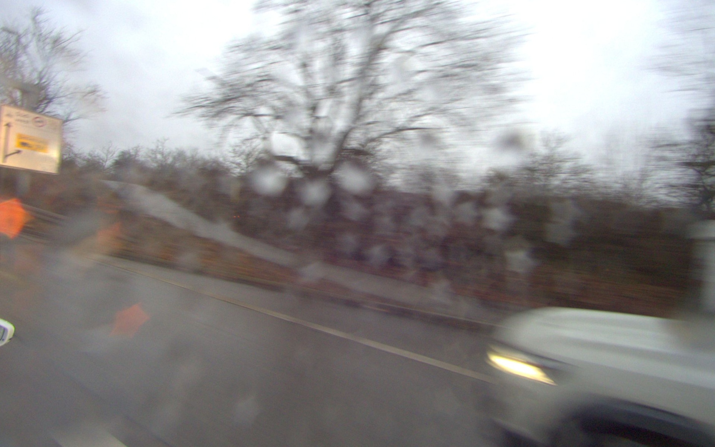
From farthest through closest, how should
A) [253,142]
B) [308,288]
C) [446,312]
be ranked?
[253,142] → [308,288] → [446,312]

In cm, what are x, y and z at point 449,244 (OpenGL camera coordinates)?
(282, -33, -1146)

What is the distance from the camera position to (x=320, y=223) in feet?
46.2

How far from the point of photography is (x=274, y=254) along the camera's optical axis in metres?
12.1

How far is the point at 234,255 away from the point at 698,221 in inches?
509

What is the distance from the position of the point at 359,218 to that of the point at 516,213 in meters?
5.59

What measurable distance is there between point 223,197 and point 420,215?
9.39 m

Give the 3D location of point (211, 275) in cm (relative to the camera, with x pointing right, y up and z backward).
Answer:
(-373, -102, -928)

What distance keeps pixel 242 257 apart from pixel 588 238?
10.1m

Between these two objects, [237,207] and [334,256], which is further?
[237,207]

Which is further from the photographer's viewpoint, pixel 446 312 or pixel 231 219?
pixel 231 219

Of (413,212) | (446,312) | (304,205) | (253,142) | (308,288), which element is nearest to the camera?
(446,312)

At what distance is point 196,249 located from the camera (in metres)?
10.5

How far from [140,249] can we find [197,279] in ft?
11.9

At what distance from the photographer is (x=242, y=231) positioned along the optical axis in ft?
49.4

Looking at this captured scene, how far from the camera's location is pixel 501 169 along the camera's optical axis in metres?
13.3

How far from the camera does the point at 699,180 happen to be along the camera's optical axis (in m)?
10.3

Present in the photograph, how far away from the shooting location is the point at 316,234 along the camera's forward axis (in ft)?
44.4

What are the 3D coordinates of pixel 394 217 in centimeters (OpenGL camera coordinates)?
(146, 64, -1518)

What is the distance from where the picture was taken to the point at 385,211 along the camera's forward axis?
15.6 metres

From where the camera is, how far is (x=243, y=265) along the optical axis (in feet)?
31.5

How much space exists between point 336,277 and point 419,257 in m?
2.95

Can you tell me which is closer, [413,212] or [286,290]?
[286,290]
